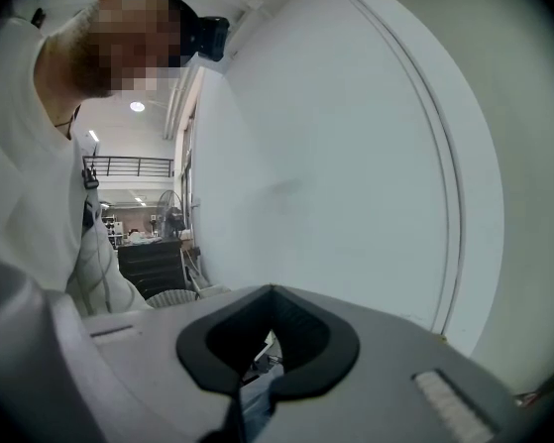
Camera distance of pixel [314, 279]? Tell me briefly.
The estimated depth of pixel [314, 279] from the camera is 48.1 cm.
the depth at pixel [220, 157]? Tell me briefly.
Along the camera's viewing axis, pixel [220, 157] is 99.6 cm out.
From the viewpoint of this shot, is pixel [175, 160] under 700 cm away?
Yep
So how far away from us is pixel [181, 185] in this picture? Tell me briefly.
Pixel [181, 185] has a depth from the camera of 394.3 cm.
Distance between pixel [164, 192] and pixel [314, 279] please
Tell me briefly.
The 3D distance between pixel [164, 192] and pixel [314, 279] comes to 594.0 cm.
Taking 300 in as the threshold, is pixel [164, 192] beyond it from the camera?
Nope
